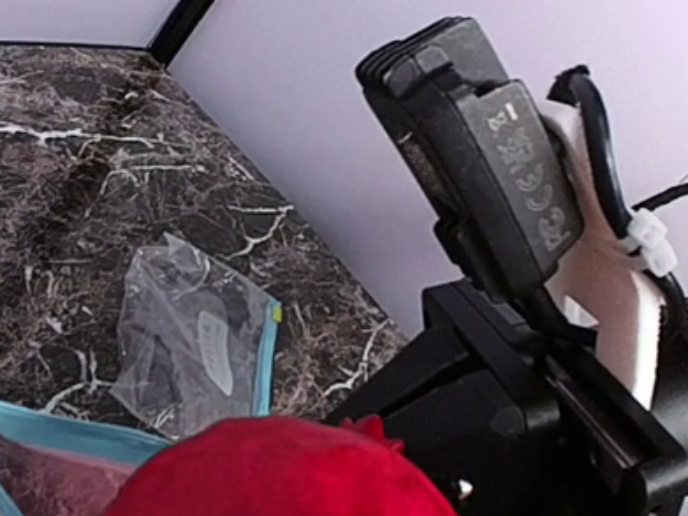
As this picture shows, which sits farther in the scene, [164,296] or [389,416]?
[164,296]

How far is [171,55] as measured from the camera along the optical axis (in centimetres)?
81.6

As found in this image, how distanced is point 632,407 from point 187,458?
0.10m

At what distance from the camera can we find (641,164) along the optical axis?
2.052 ft

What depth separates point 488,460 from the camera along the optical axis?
12.8 cm

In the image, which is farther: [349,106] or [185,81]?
[185,81]

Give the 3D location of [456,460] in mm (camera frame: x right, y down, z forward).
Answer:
(26, 45, 130)

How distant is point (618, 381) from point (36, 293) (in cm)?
36.3

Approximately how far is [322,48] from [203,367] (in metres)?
0.49

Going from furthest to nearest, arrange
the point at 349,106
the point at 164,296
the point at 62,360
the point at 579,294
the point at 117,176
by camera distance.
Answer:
1. the point at 349,106
2. the point at 117,176
3. the point at 164,296
4. the point at 62,360
5. the point at 579,294

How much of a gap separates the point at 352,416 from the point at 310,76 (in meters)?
0.67

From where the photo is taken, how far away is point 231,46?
2.613 ft

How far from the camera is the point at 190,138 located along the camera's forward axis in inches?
26.07

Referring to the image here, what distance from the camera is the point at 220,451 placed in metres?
0.09

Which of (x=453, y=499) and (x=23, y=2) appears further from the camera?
(x=23, y=2)

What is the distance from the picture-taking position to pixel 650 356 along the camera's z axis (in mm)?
124

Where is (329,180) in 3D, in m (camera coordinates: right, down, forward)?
(-0.017, -0.100, 0.777)

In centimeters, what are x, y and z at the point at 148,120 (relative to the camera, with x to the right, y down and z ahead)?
(-21.0, -15.3, 62.7)

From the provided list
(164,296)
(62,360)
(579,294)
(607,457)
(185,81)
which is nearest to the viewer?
(607,457)

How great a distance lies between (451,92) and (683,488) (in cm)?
9.1

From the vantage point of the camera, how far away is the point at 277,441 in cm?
8.7

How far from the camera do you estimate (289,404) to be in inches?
18.82

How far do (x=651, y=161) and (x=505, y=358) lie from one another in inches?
23.01
